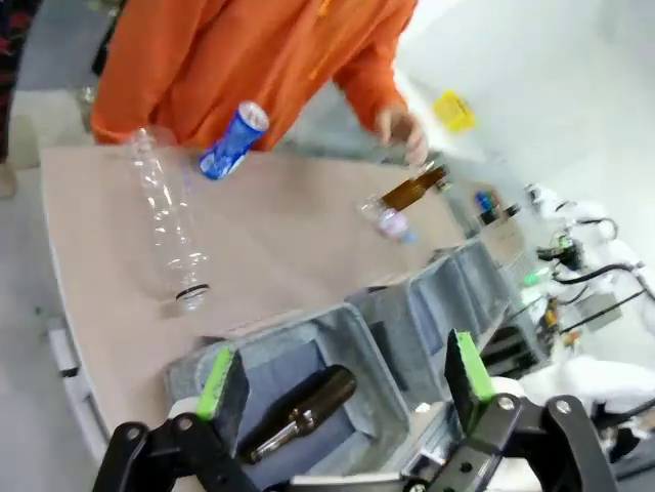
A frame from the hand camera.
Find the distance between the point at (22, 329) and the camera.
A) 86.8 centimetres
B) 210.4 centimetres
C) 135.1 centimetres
A
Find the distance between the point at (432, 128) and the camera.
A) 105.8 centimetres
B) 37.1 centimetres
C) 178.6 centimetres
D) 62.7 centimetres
C
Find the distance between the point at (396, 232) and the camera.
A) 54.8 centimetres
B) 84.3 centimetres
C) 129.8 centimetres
B
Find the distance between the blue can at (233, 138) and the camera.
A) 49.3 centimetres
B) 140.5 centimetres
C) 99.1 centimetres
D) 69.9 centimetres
A
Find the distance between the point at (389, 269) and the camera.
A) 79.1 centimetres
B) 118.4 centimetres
A
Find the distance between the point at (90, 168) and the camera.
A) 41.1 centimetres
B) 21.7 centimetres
A
